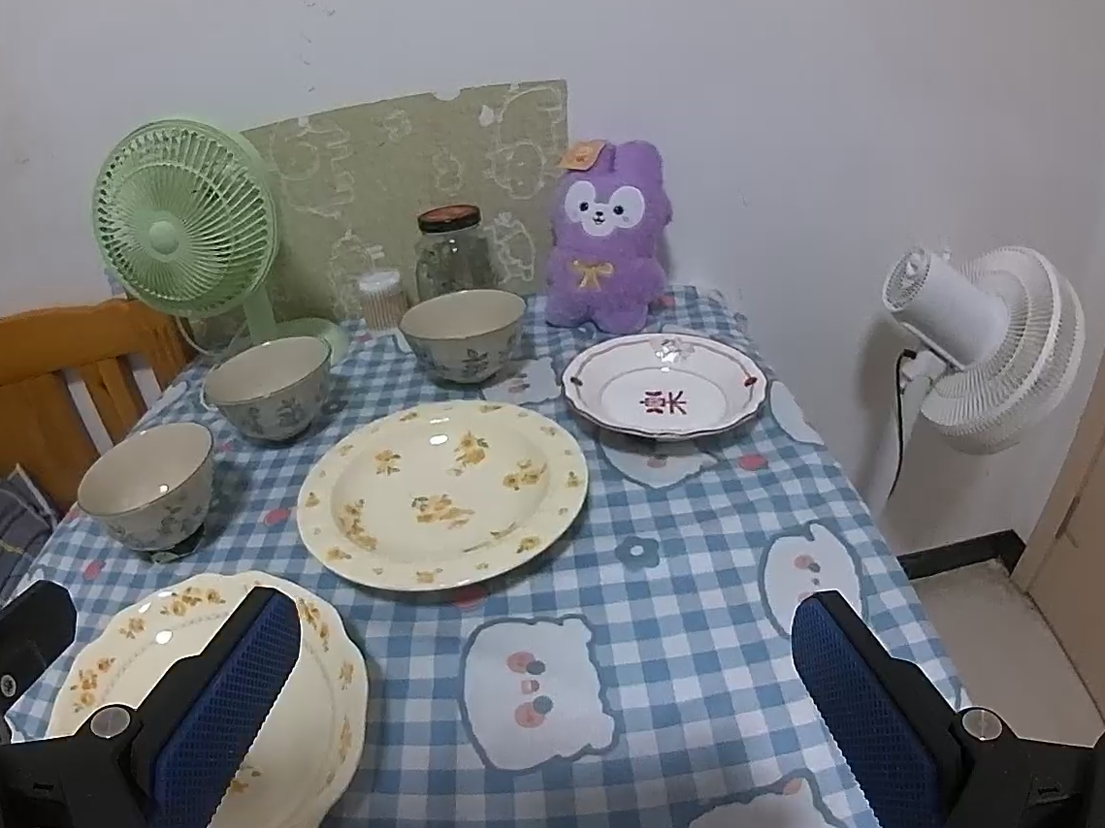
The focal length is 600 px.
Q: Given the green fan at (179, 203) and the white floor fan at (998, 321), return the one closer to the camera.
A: The green fan
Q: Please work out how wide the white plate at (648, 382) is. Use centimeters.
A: Around 17.6 cm
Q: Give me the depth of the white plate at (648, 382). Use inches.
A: Around 21.8 in
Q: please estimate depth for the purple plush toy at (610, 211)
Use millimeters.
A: Around 621 mm
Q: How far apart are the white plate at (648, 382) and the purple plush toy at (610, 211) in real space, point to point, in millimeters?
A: Around 206 mm
